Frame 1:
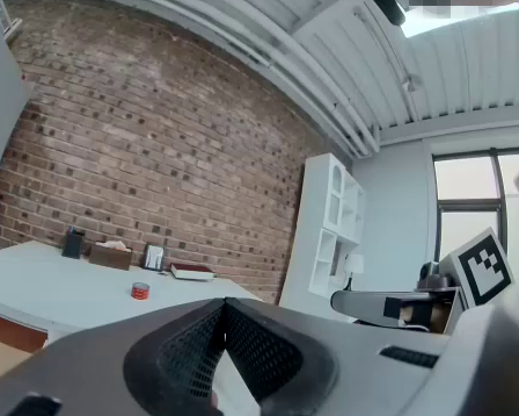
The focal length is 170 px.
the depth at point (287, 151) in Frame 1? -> 163.7 centimetres
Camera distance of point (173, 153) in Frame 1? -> 95.9 centimetres
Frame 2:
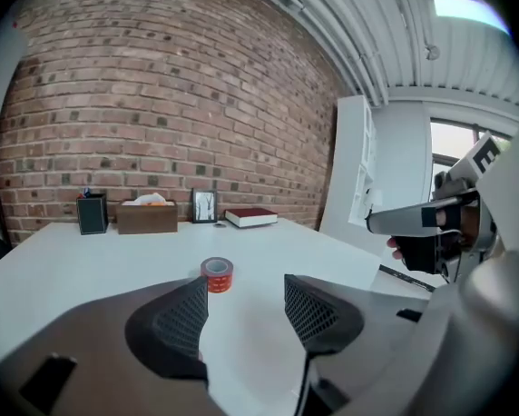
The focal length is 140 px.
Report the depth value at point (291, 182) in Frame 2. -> 95.7 centimetres
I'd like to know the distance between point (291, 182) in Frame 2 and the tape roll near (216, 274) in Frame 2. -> 84.7 centimetres
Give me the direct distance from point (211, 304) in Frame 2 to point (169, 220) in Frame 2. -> 33.4 centimetres
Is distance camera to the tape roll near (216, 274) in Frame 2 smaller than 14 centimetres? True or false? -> false
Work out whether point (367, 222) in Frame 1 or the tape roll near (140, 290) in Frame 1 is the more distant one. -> point (367, 222) in Frame 1
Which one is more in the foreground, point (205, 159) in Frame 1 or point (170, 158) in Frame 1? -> point (170, 158) in Frame 1
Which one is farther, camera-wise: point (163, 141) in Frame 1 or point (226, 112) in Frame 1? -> point (226, 112) in Frame 1
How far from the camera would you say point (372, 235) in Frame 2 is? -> 91.7 centimetres
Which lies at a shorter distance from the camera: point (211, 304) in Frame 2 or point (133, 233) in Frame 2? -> point (211, 304) in Frame 2
